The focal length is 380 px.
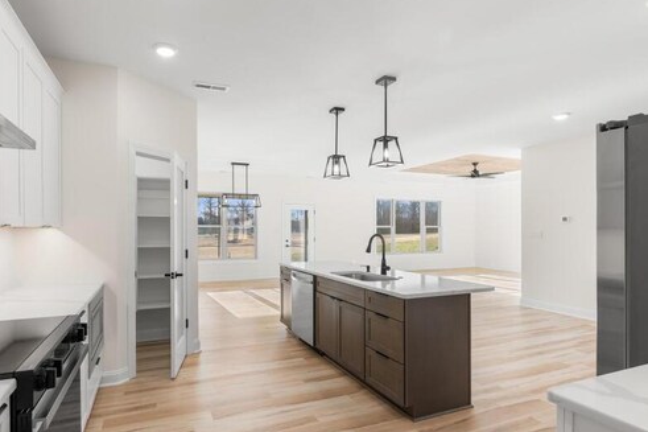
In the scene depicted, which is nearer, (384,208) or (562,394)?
(562,394)

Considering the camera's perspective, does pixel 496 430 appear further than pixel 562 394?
Yes

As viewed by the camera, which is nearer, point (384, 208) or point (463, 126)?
point (463, 126)

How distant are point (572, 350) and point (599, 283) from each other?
3.58 m

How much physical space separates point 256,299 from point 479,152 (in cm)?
498

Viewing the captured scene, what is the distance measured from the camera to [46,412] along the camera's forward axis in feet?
3.92

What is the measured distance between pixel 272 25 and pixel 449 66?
1.68m

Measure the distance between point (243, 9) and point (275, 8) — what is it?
209 millimetres

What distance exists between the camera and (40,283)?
2.87 m

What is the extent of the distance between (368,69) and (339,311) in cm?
224

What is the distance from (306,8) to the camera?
250 centimetres

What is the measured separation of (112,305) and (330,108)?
3.20 meters

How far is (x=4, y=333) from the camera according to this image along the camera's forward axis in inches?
58.7

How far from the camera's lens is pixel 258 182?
376 inches

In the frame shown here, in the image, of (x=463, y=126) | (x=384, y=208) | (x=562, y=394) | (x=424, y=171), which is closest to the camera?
(x=562, y=394)

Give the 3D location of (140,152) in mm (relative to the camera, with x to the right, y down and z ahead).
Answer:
(-1735, -595, 3391)

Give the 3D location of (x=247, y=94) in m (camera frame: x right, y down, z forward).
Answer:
(-0.84, -1.30, 4.03)

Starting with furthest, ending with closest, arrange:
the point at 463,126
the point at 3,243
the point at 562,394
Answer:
the point at 463,126
the point at 3,243
the point at 562,394

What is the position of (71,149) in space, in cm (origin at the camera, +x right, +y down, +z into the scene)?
(-218, -57, 304)

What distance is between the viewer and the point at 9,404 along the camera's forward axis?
1032 mm

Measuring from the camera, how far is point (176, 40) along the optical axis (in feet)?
9.24

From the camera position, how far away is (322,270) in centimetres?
409

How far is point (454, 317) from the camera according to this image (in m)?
2.89
